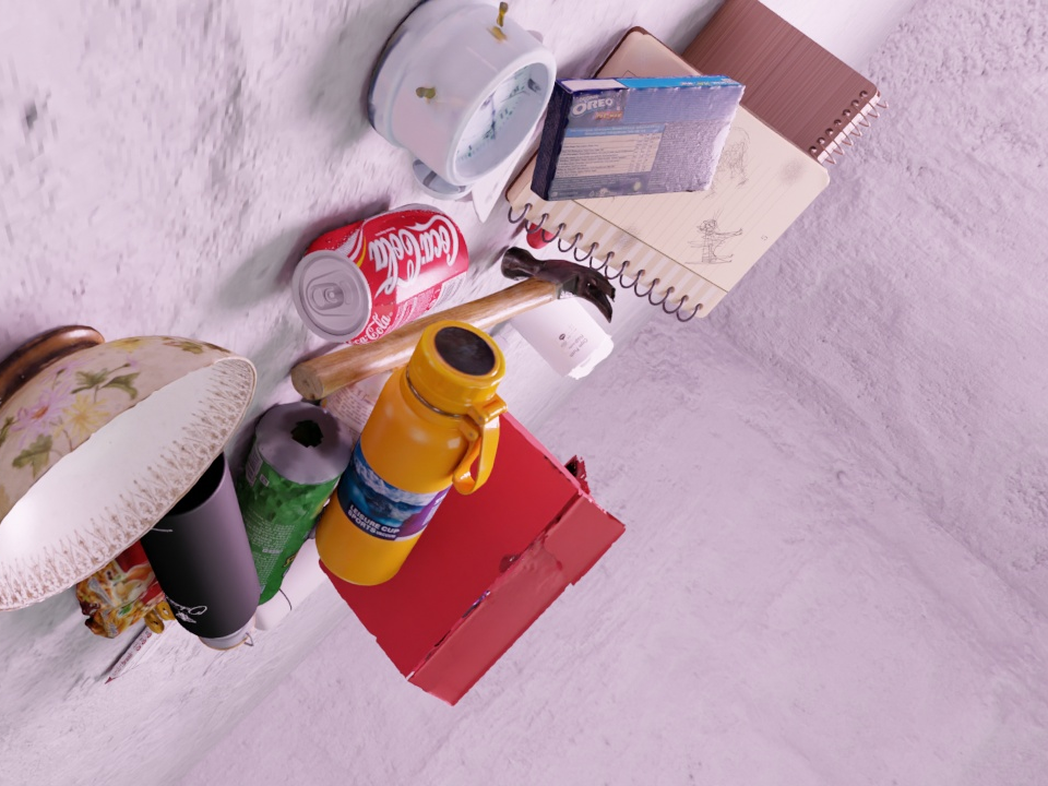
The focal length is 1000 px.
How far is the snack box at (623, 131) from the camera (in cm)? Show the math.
Opposite edges: (539, 140), (728, 135)
Physical size parallel to the image plane: about 13.3 cm
Size in the image = sqrt((728 - 539)^2 + (140 - 135)^2) = 189 px
Distance from the camera = focal length * physical size / size in the image = 1000 * 13.3 / 189 = 70.4 cm
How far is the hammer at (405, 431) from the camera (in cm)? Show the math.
Opposite edges: (484, 332), (381, 540)
Physical size parallel to the image plane: about 26.8 cm
Size in the image = sqrt((484 - 381)^2 + (540 - 332)^2) = 232 px
Distance from the camera = focal length * physical size / size in the image = 1000 * 26.8 / 232 = 115.5 cm
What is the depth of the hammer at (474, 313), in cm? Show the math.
Opposite edges: (290, 376), (615, 288)
Physical size parallel to the image plane: about 26.5 cm
Size in the image = sqrt((615 - 290)^2 + (376 - 288)^2) = 337 px
Distance from the camera = focal length * physical size / size in the image = 1000 * 26.5 / 337 = 78.6 cm
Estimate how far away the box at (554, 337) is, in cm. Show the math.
Opposite edges: (523, 313), (586, 376)
Physical size parallel to the image plane: about 10.8 cm
Size in the image = sqrt((586 - 523)^2 + (376 - 313)^2) = 89 px
Distance from the camera = focal length * physical size / size in the image = 1000 * 10.8 / 89 = 121.3 cm
